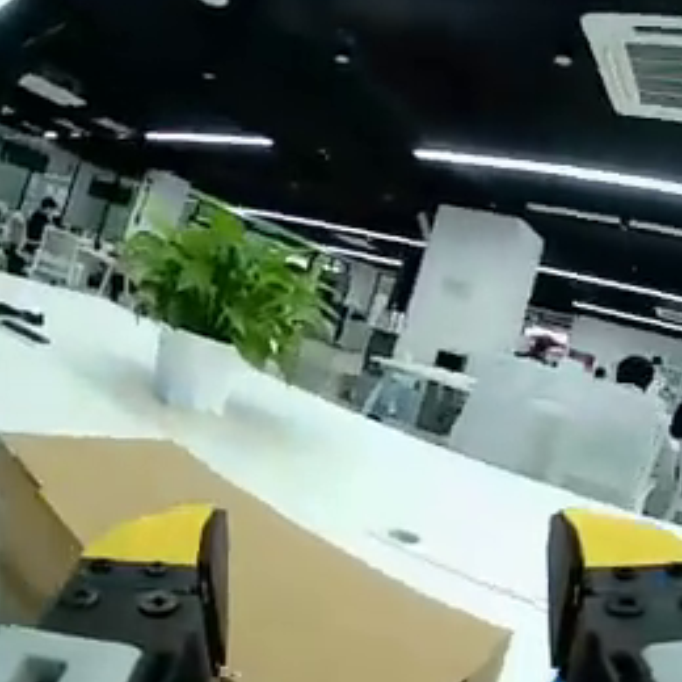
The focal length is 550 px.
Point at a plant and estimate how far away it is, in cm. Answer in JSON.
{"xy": [216, 310], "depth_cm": 83.4}
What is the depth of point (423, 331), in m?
5.615
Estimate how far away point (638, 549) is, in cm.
7.5
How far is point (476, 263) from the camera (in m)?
5.634
